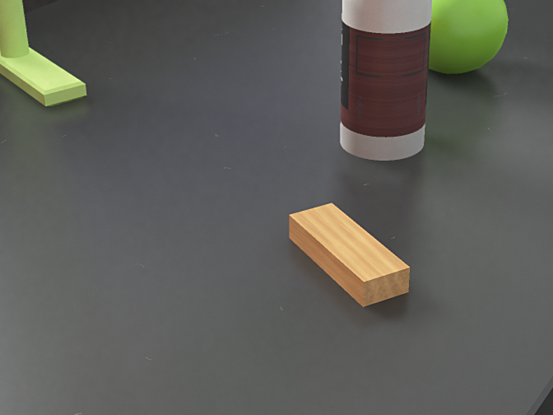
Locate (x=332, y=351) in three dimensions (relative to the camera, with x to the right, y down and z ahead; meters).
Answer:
(0.024, 0.062, 0.439)

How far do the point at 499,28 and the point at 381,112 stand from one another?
0.488 ft

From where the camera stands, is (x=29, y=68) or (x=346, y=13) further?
(x=29, y=68)

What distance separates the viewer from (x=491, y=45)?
0.68m

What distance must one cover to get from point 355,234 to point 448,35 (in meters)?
0.23

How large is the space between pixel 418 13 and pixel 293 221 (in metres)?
0.14

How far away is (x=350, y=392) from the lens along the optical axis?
0.41 metres

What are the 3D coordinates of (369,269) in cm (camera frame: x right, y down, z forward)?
(4.3, 2.9, 46.9)

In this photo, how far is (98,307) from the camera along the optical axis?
1.543 feet

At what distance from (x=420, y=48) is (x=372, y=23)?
0.109 feet

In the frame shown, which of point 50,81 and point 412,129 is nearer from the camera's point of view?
point 412,129

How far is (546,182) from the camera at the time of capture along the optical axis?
570mm

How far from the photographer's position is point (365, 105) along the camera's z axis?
0.58 metres

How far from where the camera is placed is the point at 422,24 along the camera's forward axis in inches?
22.25

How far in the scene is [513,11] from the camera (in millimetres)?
828

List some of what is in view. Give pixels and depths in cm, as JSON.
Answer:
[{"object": "block", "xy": [349, 254], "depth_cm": 48.1}]

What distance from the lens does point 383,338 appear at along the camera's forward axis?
446 mm
